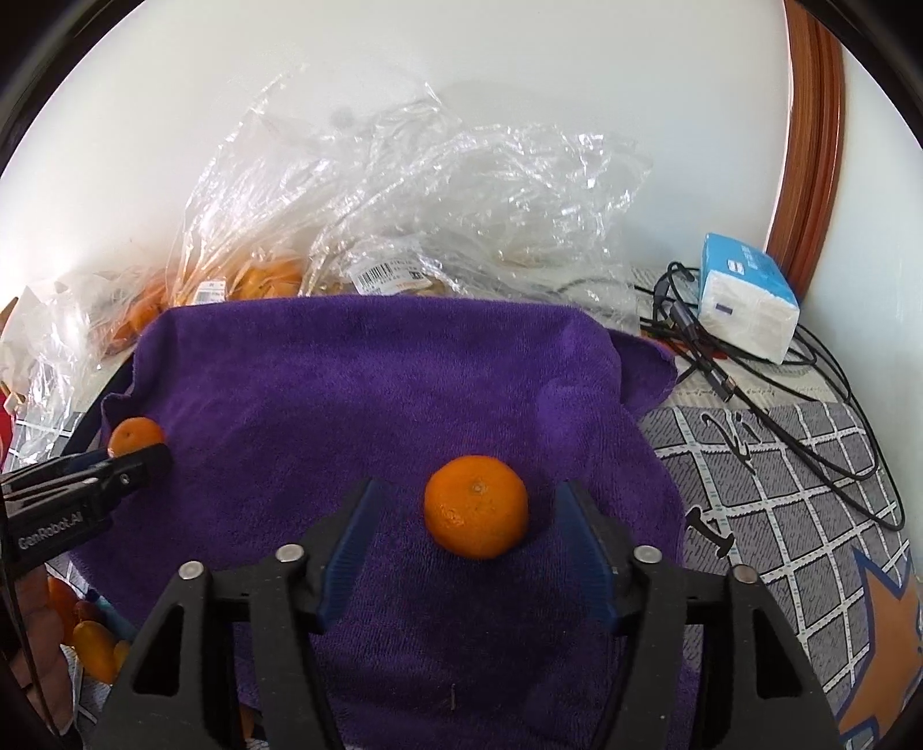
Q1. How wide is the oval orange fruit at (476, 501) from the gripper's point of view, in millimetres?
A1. Close to 37 mm.

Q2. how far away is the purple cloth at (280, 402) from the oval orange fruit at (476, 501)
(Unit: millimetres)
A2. Somewhere around 136 mm.

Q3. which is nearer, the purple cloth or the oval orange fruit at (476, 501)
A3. The oval orange fruit, I think.

